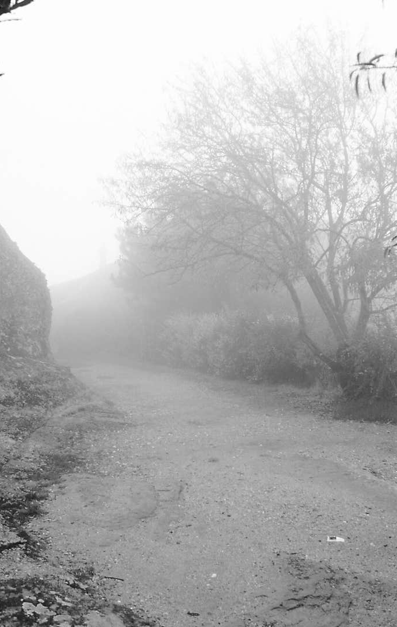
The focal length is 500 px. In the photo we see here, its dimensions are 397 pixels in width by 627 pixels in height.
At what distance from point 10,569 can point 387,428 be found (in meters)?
10.5

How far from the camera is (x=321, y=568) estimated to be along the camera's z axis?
22.2 feet

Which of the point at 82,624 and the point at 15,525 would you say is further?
the point at 15,525

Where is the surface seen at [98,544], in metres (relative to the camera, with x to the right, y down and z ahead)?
(-1.49, 3.43, 7.46)

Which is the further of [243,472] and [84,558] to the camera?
[243,472]

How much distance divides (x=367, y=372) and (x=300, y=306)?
4123mm

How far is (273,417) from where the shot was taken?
1550 centimetres

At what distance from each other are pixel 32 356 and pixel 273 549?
45.2 ft

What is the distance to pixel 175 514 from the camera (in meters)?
8.62

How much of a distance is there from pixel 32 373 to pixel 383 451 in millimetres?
11358

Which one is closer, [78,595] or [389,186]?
[78,595]

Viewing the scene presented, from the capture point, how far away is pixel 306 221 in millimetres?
17301

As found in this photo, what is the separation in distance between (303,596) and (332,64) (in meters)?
16.9

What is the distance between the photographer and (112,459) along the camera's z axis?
11676 mm

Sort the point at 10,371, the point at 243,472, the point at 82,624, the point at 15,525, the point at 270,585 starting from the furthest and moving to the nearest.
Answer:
the point at 10,371
the point at 243,472
the point at 15,525
the point at 270,585
the point at 82,624

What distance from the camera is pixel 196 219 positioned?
62.1 feet

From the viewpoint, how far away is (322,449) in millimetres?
12010

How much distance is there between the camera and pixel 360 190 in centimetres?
1750

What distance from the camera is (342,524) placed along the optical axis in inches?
317

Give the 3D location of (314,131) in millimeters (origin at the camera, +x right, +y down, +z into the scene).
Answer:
(4032, -6343, 17161)

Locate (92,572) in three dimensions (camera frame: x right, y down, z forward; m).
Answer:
(-1.39, 3.40, 6.58)

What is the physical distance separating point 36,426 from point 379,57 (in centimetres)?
1256

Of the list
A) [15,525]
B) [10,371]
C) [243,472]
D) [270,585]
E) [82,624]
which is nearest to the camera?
[82,624]
